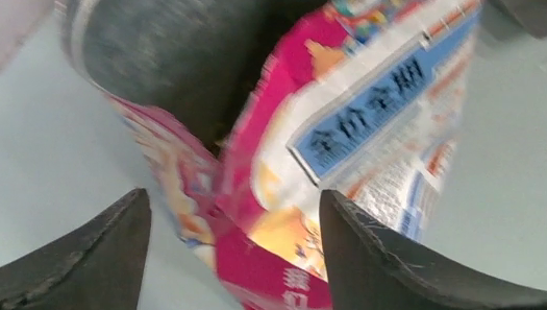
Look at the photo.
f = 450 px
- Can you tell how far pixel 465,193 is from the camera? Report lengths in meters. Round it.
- 0.43 meters
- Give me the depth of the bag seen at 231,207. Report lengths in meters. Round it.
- 0.20 meters
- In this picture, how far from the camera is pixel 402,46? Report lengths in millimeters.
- 202 millimeters
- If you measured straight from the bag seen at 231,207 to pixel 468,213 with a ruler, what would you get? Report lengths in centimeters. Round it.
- 29 centimeters
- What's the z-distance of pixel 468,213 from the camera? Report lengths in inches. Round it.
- 17 inches
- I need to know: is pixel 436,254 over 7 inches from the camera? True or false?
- false
